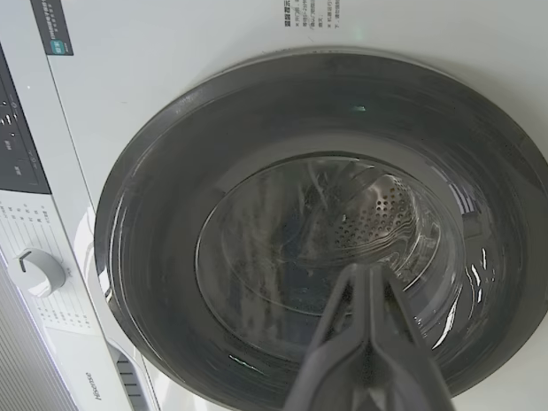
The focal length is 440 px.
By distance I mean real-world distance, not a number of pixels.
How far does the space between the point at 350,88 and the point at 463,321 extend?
295 mm

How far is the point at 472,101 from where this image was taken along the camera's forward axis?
325 mm

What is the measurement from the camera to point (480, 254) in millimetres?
411

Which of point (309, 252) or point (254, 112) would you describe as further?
point (309, 252)

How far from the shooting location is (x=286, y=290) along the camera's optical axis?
537 mm

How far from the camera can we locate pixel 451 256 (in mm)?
450

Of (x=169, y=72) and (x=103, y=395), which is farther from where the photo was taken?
(x=103, y=395)

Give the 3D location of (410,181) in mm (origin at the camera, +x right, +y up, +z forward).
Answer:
(130, 23, 405)

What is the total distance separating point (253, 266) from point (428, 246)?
7.91 inches

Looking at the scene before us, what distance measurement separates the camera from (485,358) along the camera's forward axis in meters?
0.47

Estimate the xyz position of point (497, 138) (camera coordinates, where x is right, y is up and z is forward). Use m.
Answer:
(0.182, 0.055, 0.335)

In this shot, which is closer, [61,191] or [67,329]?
[61,191]

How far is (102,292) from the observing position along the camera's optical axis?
51.7 centimetres

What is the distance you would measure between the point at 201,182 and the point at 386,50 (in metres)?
0.20

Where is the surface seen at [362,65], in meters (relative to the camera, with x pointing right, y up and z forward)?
(0.068, 0.108, 0.331)

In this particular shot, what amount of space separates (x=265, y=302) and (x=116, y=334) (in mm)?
175

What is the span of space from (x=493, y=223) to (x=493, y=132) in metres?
0.10

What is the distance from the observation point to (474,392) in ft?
1.79

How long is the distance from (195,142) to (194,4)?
0.350 ft

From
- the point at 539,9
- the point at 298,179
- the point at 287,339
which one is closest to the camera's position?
the point at 539,9

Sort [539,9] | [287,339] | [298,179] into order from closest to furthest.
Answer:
[539,9] → [298,179] → [287,339]

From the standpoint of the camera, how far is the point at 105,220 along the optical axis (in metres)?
0.42

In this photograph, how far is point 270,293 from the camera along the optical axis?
53.4 centimetres
